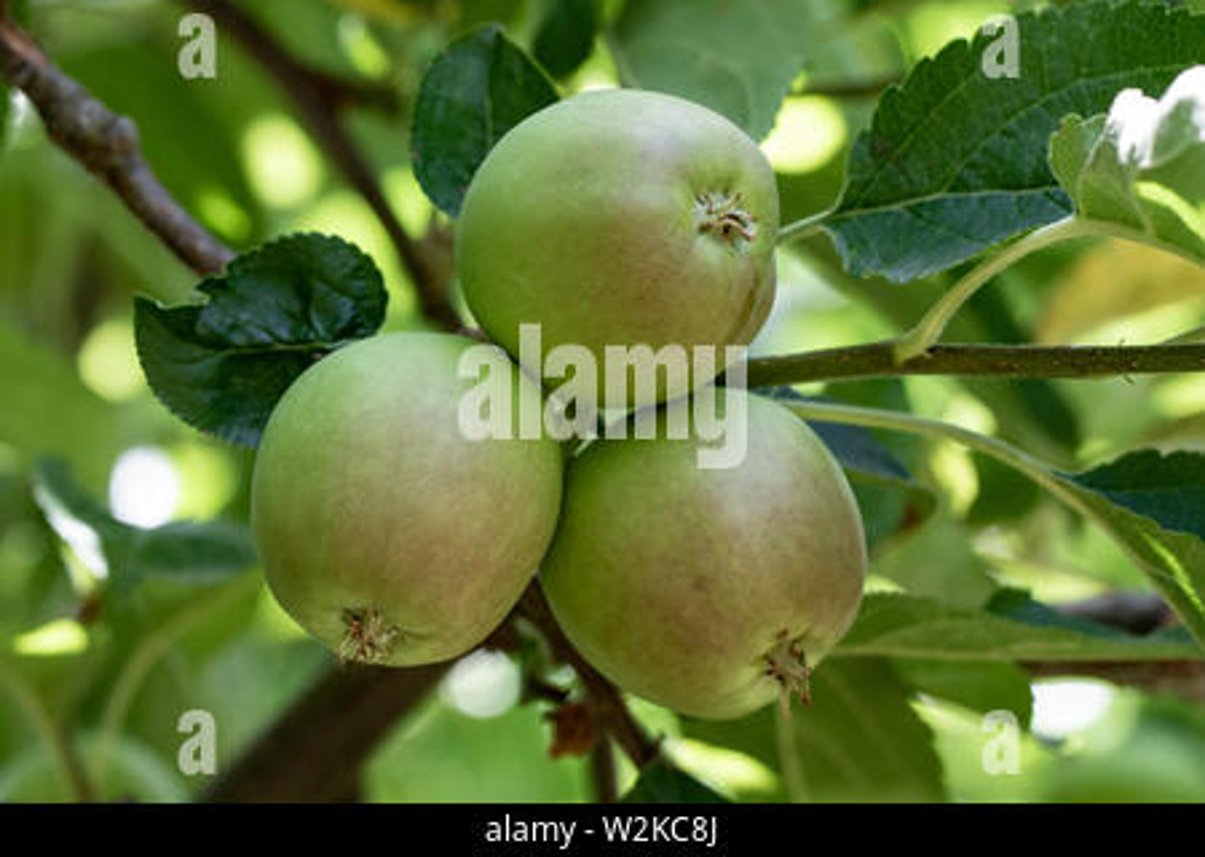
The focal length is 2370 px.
1. In this picture, how far from the camera is the apple cluster @ (595,504)?
1. 0.77 m 2. 0.39 m
2.
2. What's the camera's distance to the apple calyx @ (791,673)?
1. 0.20 m 2. 0.39 m
2.
3. How much distance separates the camera from the green apple @ (400,502)?
1. 0.17 m 2. 0.37 m 3. 0.80 m 4. 0.08 m
2.
4. how far away is the point at (328,459) from the camera in this shot
1. 0.37 m 2. 0.67 m
1.
5. Say the depth of the point at (491,333).
1. 0.40 m 2. 0.79 m
1.
6. How much distance separates the camera from the point at (649,400)?
1. 1.12 m 2. 0.40 m 3. 0.67 m 4. 0.24 m
2.
